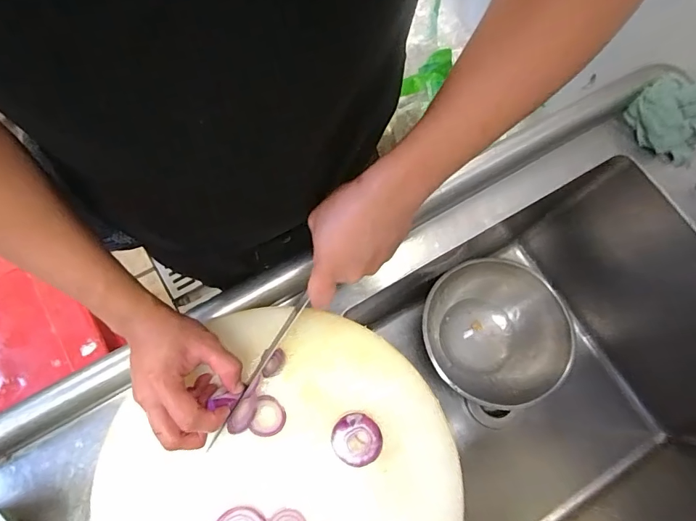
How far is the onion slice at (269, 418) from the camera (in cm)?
44.6
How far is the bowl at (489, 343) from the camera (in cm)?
83.3
